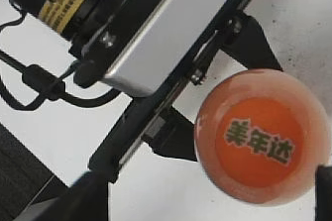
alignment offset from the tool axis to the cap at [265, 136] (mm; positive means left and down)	-17, -1
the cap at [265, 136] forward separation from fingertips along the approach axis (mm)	34
